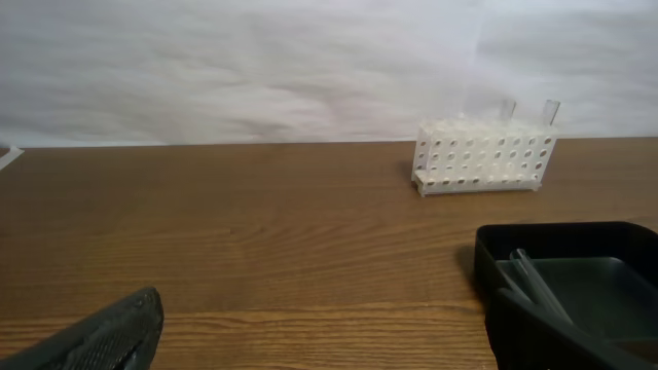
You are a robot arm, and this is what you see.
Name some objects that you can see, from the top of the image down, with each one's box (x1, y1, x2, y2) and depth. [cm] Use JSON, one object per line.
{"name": "white test tube rack", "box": [412, 101, 559, 196], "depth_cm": 44.4}
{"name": "black plastic tray", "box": [475, 222, 658, 370], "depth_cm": 34.0}
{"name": "clear plastic tube", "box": [510, 249, 573, 324], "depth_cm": 31.0}

